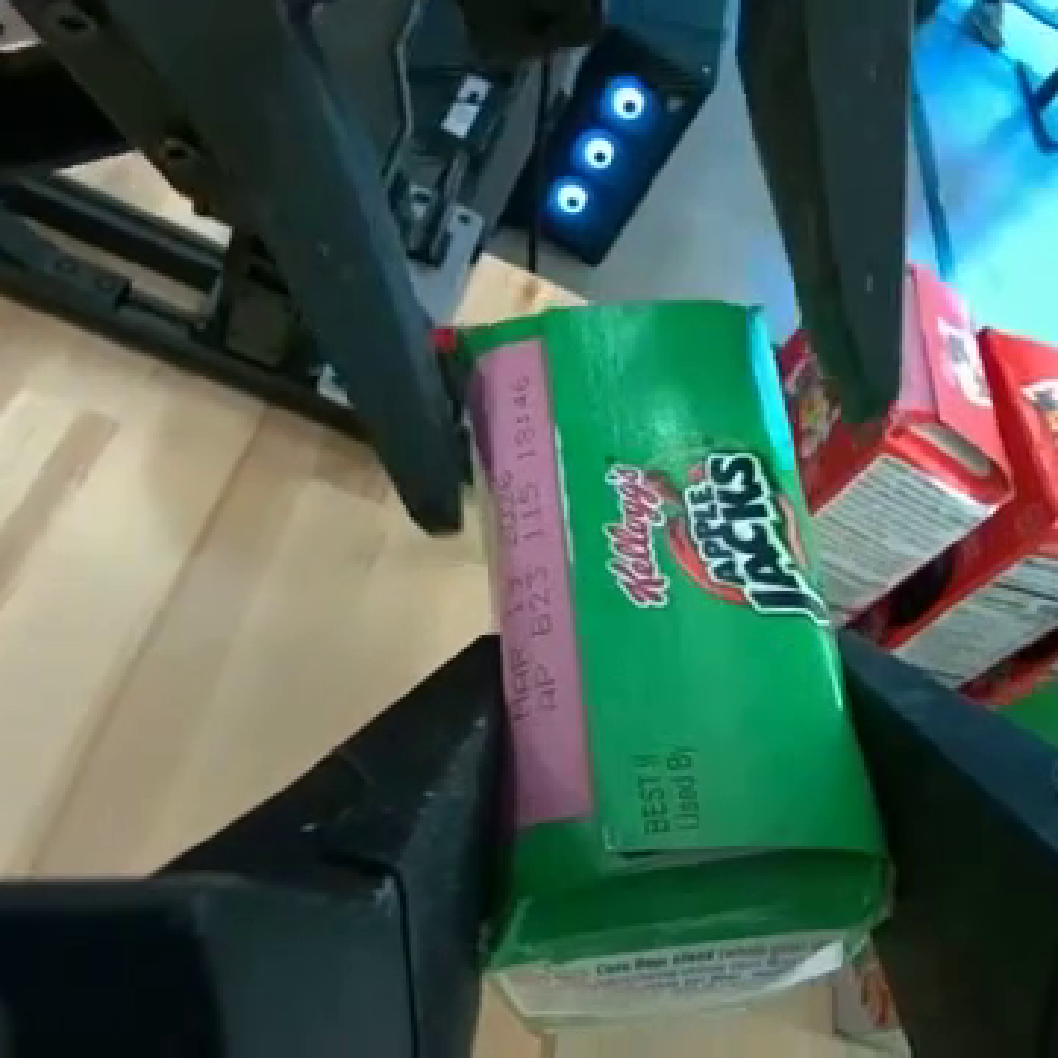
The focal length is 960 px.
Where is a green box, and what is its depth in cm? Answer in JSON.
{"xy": [700, 856], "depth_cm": 7.8}
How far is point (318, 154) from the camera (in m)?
0.10
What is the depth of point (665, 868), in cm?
7.8
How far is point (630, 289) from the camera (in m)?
2.14
